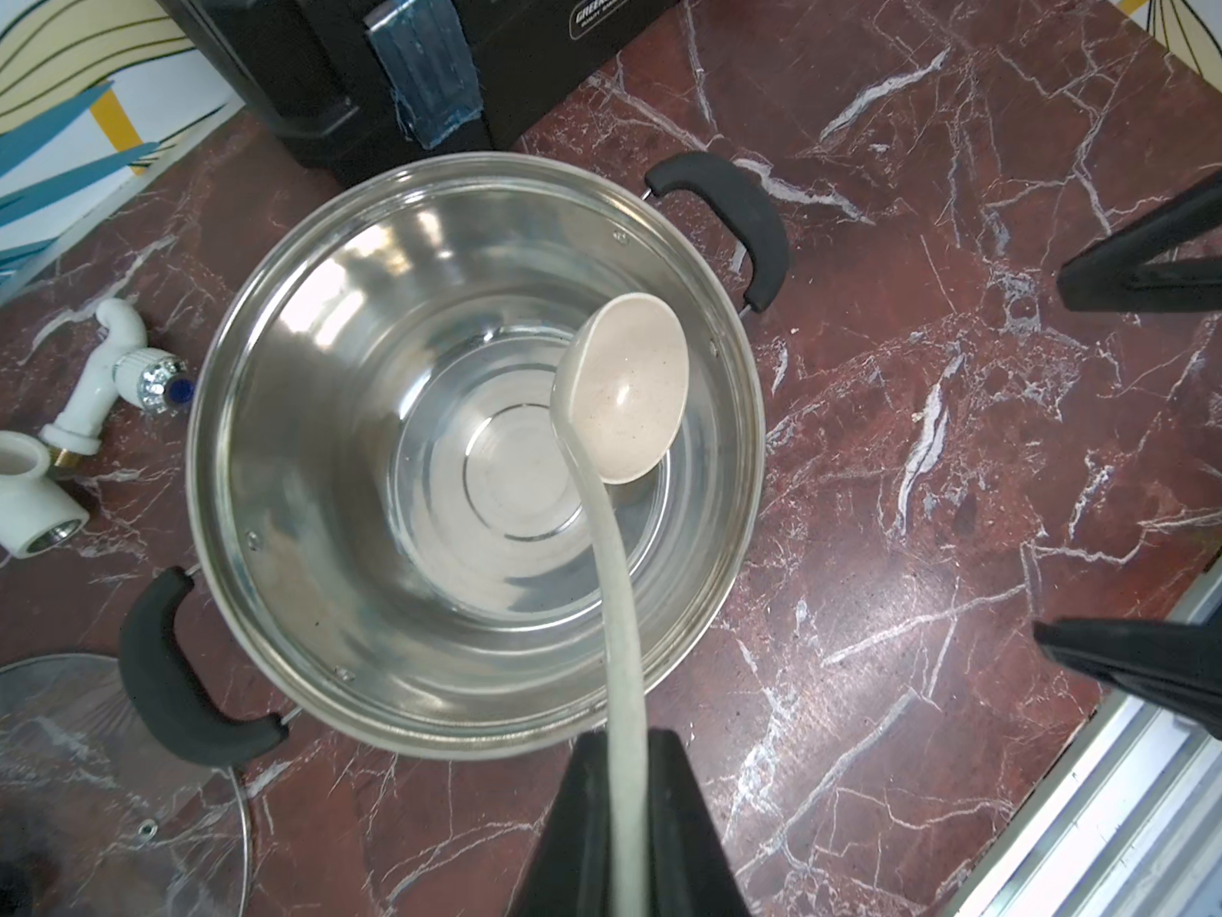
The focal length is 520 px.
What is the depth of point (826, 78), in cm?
39.8
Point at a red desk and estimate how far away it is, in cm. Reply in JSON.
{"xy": [966, 478], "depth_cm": 35.2}
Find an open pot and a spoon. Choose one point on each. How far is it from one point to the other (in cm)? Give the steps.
Open pot: pixel (273, 335), depth ~ 25.0 cm
Spoon: pixel (626, 390), depth ~ 26.3 cm
Difference across the image ~ 17.3 cm
Depth difference = 26.3 - 25.0 = 1.3 cm
Total distance = sqrt(difference across the image**2 + depth difference**2) = sqrt(17.3**2 + 1.3**2) = 17.3 cm
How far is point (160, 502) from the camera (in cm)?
34.3
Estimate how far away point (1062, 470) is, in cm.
35.3
